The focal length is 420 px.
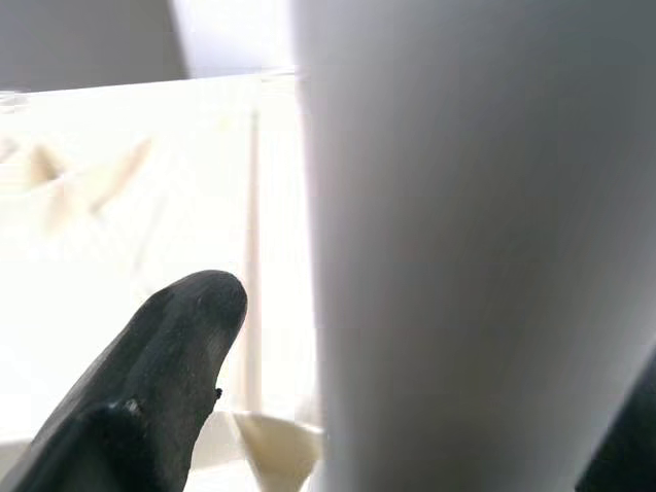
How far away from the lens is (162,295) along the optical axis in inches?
3.28

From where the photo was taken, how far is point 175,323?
7.2 centimetres

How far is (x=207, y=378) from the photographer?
7.8cm

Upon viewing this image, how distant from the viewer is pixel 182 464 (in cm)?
6.9

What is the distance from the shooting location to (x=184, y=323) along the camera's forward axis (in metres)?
0.074

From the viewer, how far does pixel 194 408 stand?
0.236 ft

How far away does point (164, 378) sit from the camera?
0.064m

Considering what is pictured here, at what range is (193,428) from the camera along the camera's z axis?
7.3 cm

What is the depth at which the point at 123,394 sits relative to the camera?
59 mm
